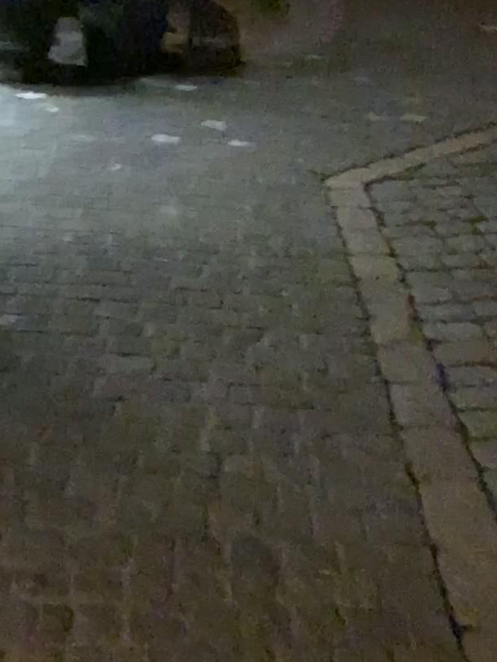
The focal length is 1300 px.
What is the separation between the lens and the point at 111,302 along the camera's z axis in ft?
11.1

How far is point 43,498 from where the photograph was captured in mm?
2491

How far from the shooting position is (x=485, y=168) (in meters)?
4.74

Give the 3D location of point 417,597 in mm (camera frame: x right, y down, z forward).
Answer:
(298, 468, 2279)

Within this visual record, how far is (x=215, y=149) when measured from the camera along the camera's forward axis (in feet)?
15.8

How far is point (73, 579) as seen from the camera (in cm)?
226

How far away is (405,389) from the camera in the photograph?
304 centimetres

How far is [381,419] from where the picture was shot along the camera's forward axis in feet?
9.47

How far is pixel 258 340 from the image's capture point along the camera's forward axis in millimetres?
3233

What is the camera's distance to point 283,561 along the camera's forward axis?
2360mm
